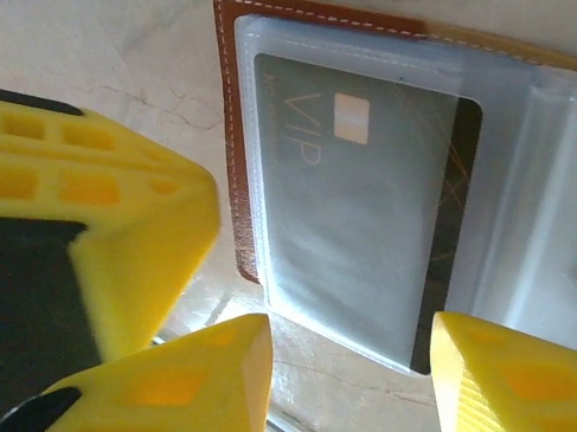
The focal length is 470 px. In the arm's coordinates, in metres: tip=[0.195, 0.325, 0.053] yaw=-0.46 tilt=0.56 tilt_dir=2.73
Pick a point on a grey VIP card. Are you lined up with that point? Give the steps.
Grey VIP card: at (367, 156)
Going straight down, the gripper lands at: (416, 250)
Offset right in the picture ≈ -0.013 m
Offset up in the picture ≈ 0.024 m
Picture right, in the arm's axes = (cos(yaw), sin(yaw)) = (cos(-0.46), sin(-0.46)) = (0.896, -0.444)
Picture up, in the arm's axes = (-sin(yaw), cos(yaw)) = (0.444, 0.896)
Move = offset right · picture right + offset up · picture up = -0.013 · (0.896, -0.444) + 0.024 · (0.444, 0.896) = (-0.001, 0.027) m
Goal = tip + move = (0.195, 0.325) + (-0.001, 0.027) = (0.194, 0.352) m
Length of the move = √((-0.001)² + 0.027²) = 0.027 m
Lined up (within 0.02 m)? 0.027 ≥ 0.02, so no
